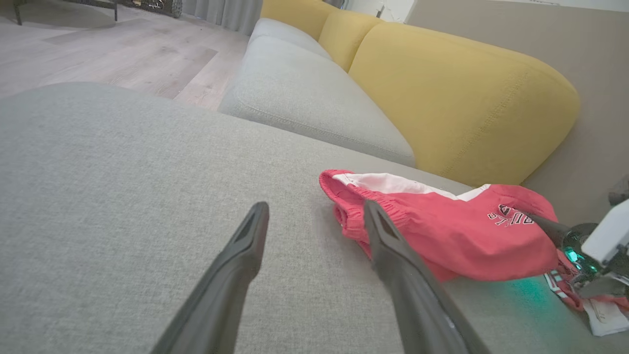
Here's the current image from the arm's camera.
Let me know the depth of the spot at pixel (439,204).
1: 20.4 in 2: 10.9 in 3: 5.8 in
2

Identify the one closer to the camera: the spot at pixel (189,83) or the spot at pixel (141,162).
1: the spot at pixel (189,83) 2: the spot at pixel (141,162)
2

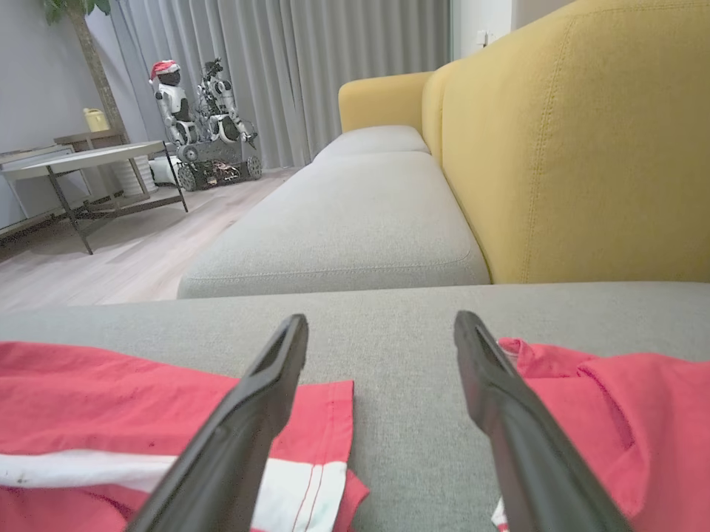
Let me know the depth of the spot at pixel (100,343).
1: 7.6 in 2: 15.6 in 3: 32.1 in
2

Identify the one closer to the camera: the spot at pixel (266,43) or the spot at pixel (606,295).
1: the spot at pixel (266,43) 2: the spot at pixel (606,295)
2

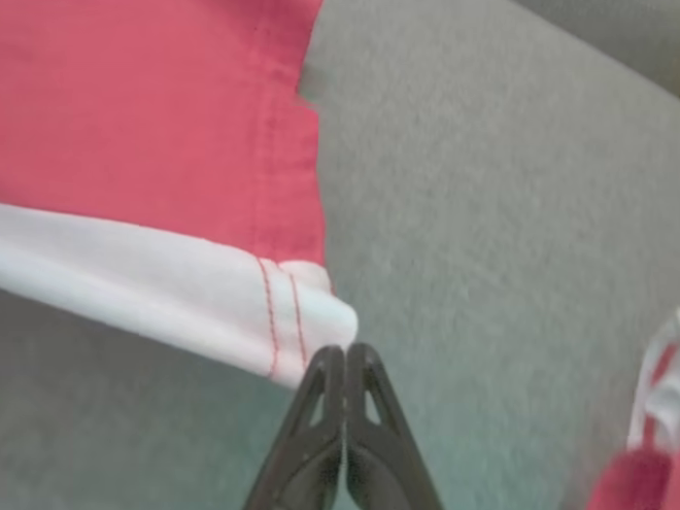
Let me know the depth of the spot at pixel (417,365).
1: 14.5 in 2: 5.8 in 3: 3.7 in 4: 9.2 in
2

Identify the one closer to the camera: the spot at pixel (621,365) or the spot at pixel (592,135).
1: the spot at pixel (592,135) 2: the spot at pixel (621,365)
2

